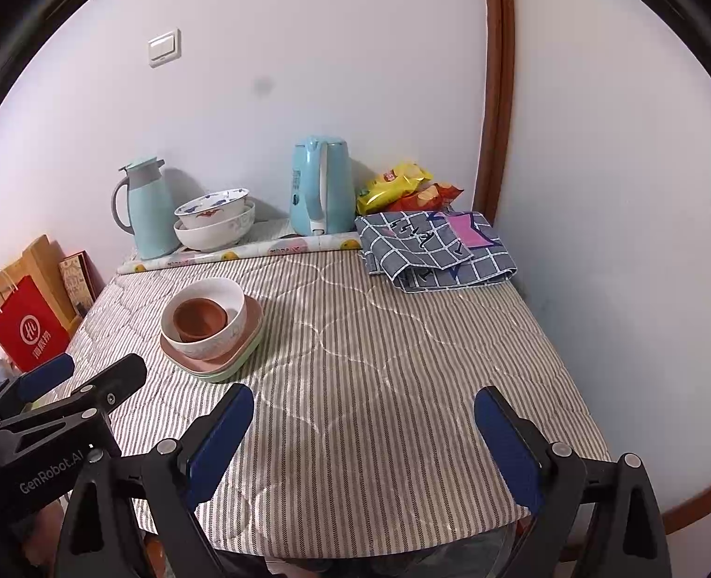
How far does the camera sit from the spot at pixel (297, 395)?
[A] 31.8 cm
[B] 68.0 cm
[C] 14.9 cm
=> A
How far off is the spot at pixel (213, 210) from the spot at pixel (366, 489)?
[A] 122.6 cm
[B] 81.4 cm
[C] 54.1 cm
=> C
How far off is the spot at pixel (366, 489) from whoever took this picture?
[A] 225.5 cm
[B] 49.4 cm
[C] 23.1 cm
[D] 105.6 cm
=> C
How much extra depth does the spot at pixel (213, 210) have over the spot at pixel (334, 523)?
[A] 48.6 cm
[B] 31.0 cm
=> B
